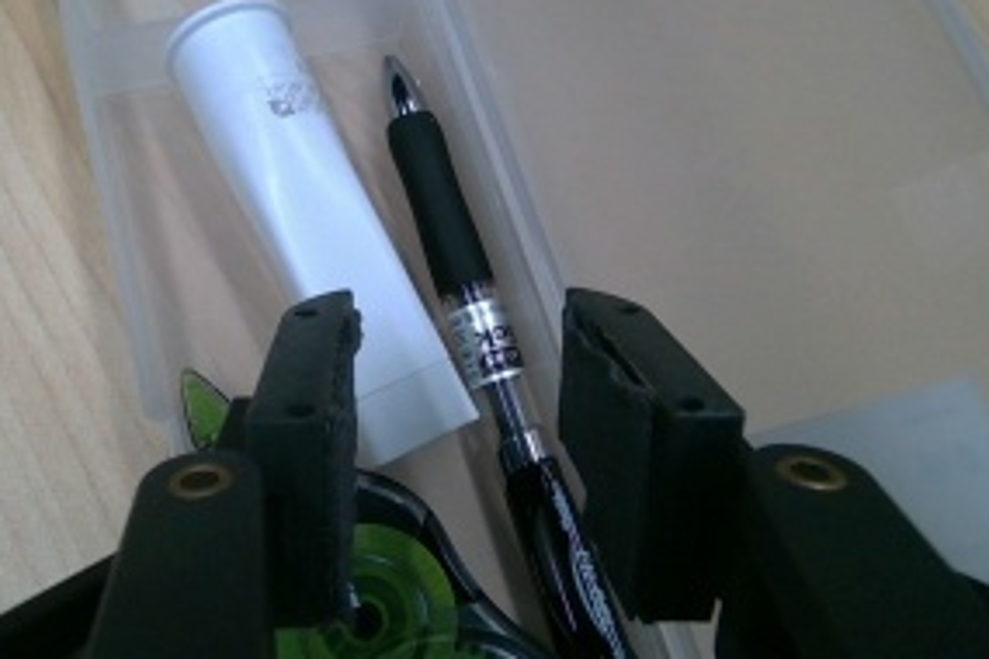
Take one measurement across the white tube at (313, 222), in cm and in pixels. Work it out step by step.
Physical size: about 9.0 cm
Opposite edges: (209, 6), (419, 441)
Apparent size = sqrt((419 - 209)^2 + (441 - 6)^2) = 483 px
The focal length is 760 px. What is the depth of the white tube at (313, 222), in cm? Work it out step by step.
Depth = focal length * physical size / apparent size = 760 * 9.0 / 483 = 14.2 cm
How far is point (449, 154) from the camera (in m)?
0.16
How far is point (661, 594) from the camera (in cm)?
7.7
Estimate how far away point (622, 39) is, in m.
0.18
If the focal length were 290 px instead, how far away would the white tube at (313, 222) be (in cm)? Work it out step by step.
Depth = focal length * physical size / apparent size = 290 * 9.0 / 483 = 5.4 cm
